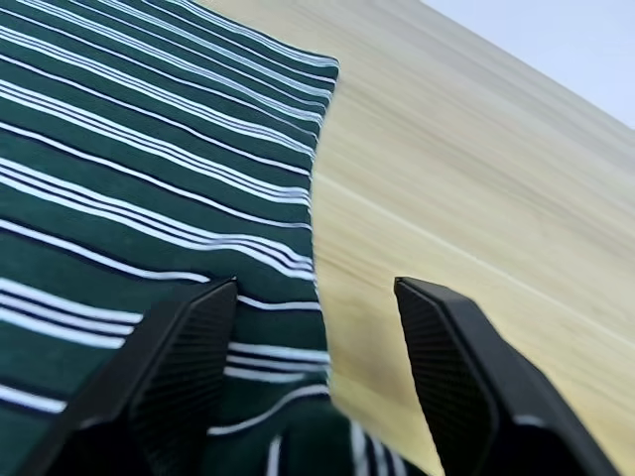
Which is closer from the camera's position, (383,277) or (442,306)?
(442,306)

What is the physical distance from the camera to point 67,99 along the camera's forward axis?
0.419ft

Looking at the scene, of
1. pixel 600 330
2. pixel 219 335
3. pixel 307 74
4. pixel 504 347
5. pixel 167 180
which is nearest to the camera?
pixel 504 347

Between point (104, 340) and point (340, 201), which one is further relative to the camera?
point (340, 201)

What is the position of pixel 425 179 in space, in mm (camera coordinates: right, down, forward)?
(68, -49, 191)

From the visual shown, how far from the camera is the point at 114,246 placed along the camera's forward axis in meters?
0.099

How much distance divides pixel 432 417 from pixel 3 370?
108 mm

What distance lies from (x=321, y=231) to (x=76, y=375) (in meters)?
0.095

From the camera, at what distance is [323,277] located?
0.393 feet

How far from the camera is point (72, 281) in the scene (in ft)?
0.296

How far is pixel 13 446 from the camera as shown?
0.068 m

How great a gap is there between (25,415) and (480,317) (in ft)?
0.363

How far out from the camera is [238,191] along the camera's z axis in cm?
13.0

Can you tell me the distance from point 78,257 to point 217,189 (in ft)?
0.177

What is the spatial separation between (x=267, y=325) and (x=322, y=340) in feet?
0.065

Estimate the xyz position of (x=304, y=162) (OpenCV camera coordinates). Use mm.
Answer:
(-7, -50, 158)

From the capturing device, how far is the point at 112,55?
15.7cm

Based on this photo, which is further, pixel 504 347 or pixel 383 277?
pixel 383 277

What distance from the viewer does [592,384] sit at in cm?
13.8

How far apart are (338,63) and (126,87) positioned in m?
0.166

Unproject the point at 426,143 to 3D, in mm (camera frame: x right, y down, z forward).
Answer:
(79, -83, 219)

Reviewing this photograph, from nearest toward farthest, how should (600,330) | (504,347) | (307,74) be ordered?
(504,347) < (600,330) < (307,74)

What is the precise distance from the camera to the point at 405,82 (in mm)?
273
